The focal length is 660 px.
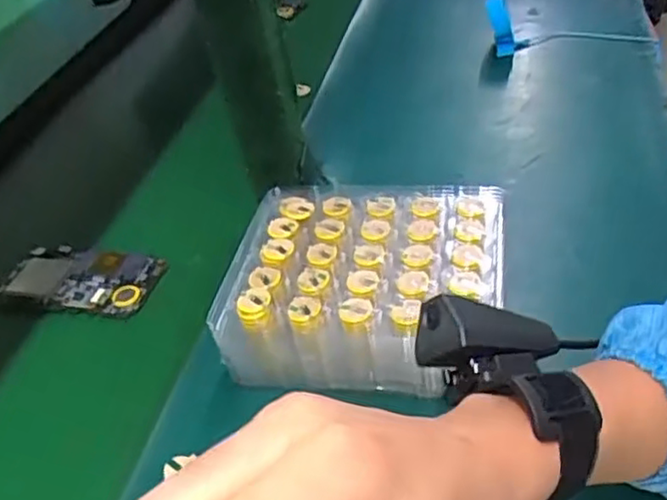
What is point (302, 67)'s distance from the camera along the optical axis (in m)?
1.626

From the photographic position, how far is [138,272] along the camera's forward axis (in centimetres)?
55.6

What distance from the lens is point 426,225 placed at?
44.3 centimetres

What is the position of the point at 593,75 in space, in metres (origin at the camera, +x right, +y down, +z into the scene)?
(0.273, -0.184, 0.685)

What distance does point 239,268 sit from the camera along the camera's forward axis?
45.3 centimetres

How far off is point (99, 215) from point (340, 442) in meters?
1.007

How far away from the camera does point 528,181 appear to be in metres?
0.570

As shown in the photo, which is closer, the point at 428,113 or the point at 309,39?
the point at 428,113

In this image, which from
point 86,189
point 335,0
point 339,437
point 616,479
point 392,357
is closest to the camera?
point 339,437

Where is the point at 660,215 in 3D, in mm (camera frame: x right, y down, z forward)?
(279, -31, 538)

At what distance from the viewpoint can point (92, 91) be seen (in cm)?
97.7

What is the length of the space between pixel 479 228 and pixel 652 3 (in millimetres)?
2362

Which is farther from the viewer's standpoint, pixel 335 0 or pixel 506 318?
pixel 335 0

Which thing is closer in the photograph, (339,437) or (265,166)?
(339,437)

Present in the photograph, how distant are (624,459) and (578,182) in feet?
1.101

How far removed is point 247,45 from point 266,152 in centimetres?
8.5

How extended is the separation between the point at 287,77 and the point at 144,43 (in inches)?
19.27

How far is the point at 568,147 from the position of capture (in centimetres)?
60.5

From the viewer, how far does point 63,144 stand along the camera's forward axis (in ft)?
3.371

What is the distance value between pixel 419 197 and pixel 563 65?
1.136 feet

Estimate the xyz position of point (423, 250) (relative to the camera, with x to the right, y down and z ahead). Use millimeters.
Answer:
(58, 0, 423)

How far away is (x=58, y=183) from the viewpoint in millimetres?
1064

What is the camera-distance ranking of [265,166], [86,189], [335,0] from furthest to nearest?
[335,0] > [86,189] > [265,166]
